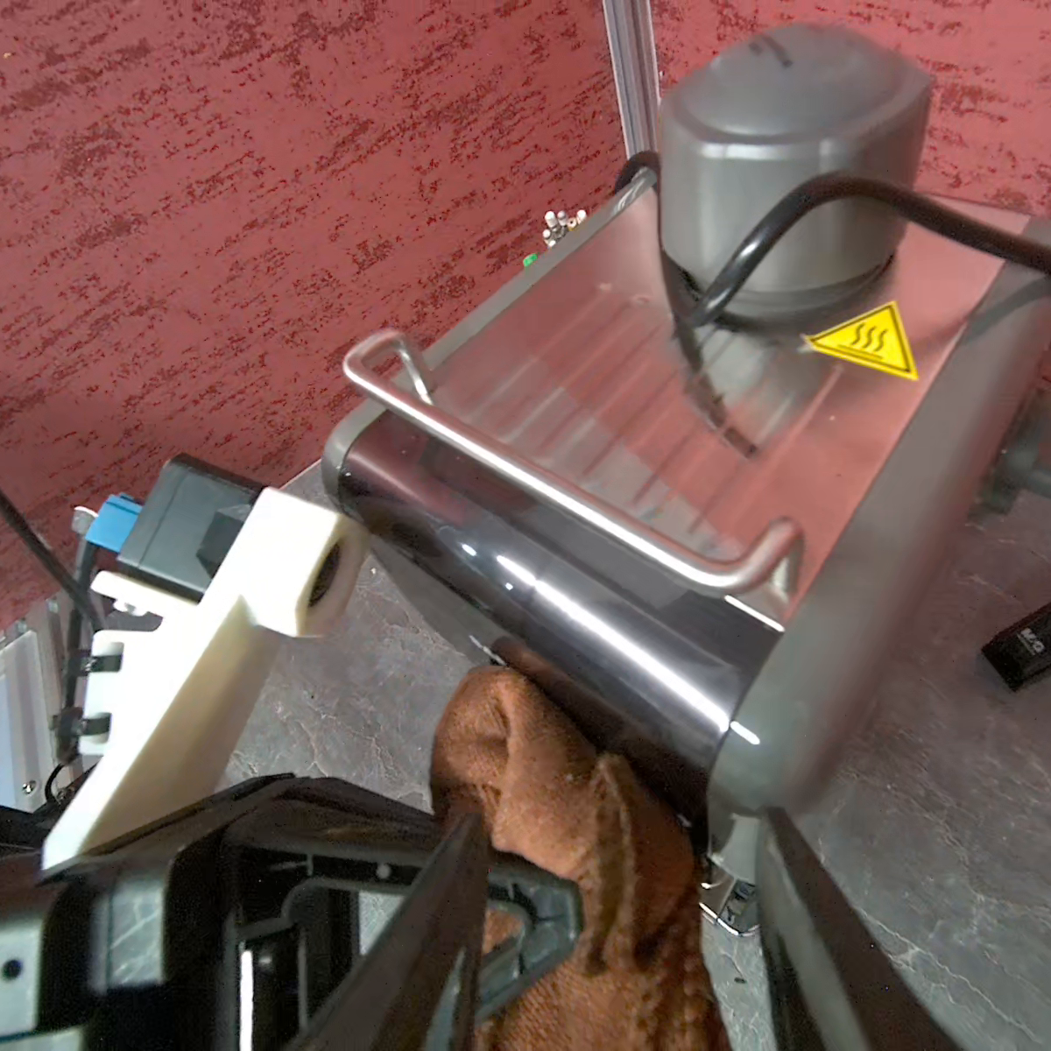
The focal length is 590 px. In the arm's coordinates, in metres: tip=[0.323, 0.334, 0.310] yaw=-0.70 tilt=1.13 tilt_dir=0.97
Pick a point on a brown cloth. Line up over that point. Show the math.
Brown cloth: pixel (566, 807)
Going straight down, the gripper lands at: (659, 894)
Error right in the image ≈ -0.021 m
Error up in the image ≈ 0.015 m
Image right, in the arm's axes = (cos(yaw), sin(yaw)) = (cos(-0.70), sin(-0.70)) = (0.765, -0.644)
Image up, in the arm's axes = (-sin(yaw), cos(yaw)) = (0.644, 0.765)
Move = error right × image right + error up × image up = -0.021 × (0.765, -0.644) + 0.015 × (0.644, 0.765) = (-0.006, 0.025) m
New position = tip + move = (0.323, 0.334) + (-0.006, 0.025) = (0.317, 0.359) m
Distance to move = √((-0.006)² + 0.025²) = 0.026 m
Lined up before moving (within 0.02 m)? 0.026 ≥ 0.02, so no
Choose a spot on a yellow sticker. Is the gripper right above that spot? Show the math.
Yellow sticker: pixel (870, 341)
Going straight down, the gripper lands at: (659, 894)
Error right in the image ≈ 0.073 m
Error up in the image ≈ 0.126 m
Image right, in the arm's axes = (cos(yaw), sin(yaw)) = (cos(-0.70), sin(-0.70)) = (0.765, -0.644)
Image up, in the arm's axes = (-sin(yaw), cos(yaw)) = (0.644, 0.765)
Move = error right × image right + error up × image up = 0.073 × (0.765, -0.644) + 0.126 × (0.644, 0.765) = (0.137, 0.049) m
New position = tip + move = (0.323, 0.334) + (0.137, 0.049) = (0.460, 0.383) m
Distance to move = √(0.137² + 0.049²) = 0.145 m
Lined up (within 0.02 m)? 0.145 ≥ 0.02, so no
